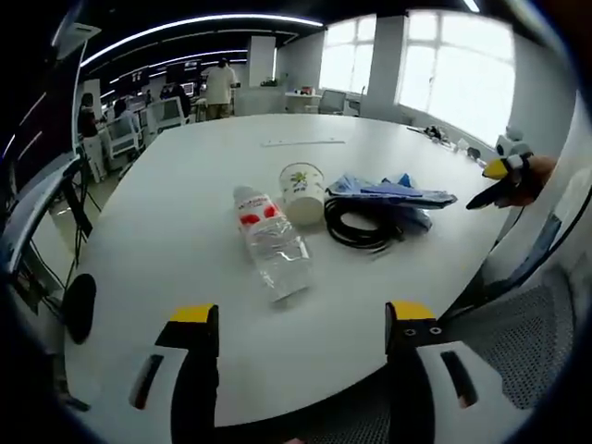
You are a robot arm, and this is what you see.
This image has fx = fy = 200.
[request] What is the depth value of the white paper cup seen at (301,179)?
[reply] Roughly 10.7 in from the viewpoint.
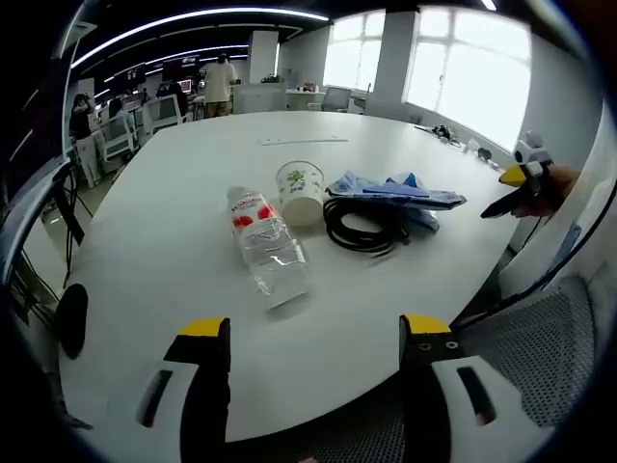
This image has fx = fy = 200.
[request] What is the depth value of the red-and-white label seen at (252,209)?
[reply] Roughly 8.2 in from the viewpoint.
